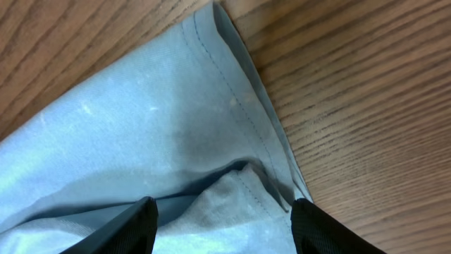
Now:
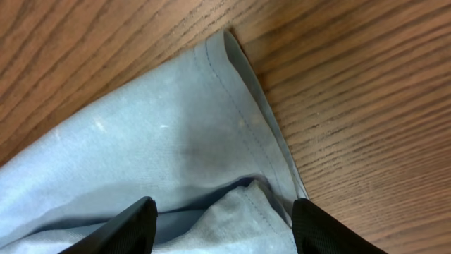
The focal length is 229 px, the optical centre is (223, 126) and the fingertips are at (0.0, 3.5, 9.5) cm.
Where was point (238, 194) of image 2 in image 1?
[232, 178]
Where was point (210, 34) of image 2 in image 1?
[199, 7]
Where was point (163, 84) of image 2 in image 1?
[151, 62]
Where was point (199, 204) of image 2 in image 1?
[192, 189]
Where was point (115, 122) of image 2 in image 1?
[102, 105]
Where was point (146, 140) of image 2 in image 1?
[135, 123]
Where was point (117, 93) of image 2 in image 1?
[103, 73]
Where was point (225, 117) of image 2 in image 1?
[217, 96]
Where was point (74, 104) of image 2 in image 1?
[59, 87]
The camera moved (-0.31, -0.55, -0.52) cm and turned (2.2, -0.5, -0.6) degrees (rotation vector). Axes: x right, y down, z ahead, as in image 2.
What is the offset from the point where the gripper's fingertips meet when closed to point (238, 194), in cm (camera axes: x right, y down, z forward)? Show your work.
Match in image 1: (232, 178)
Lens distortion: small
Corrected for the turn = (232, 178) rotated by (-2.2, 0.5, 0.6) degrees = (234, 187)
Shift in y = 187 − 194 = -7 px, too small to triangulate
Depth ≈ 13.8 cm
Right of the camera = (x − centre x) × depth ÷ focal length = (238 − 223) × 13.8 ÷ 229 = 0.9 cm
Down from the camera = (y − centre y) × depth ÷ focal length = (194 − 126) × 13.8 ÷ 229 = 4.1 cm
From the fingertips = (right, down, depth) − fingertips = (0.9, 4.1, 13.8) − (0.0, 3.5, 9.5) = (0.9, 0.6, 4.3) cm
Between the fingers? no
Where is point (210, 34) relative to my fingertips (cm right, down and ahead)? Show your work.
Match in image 1: (199, 7)
Lens distortion: small
Corrected for the turn = (199, 7) rotated by (-2.2, 0.5, 0.6) degrees = (203, 18)
Shift in y = 18 − 34 = -16 px
Pixels from centre = 18 − 126 = -108 px
Depth = (focal length × move down − pixels from centre × move ahead) ÷ shift = (229 × (-0.55) − (-108) × (-0.52)) ÷ (-16) = (-125.95 − 56.16) ÷ (-16) = -182.11 ÷ (-16) = 11.4 cm
Right of the camera = (x − centre x) × depth ÷ focal length = (210 − 223) × 11.4 ÷ 229 = -0.6 cm
Down from the camera = (y − centre y) × depth ÷ focal length = (34 − 126) × 11.4 ÷ 229 = -4.6 cm
From the fingertips = (right, down, depth) − fingertips = (-0.6, -4.6, 11.4) − (0.0, 3.5, 9.5) = (-0.6, -8.1, 1.9) cm
Between the fingers? no
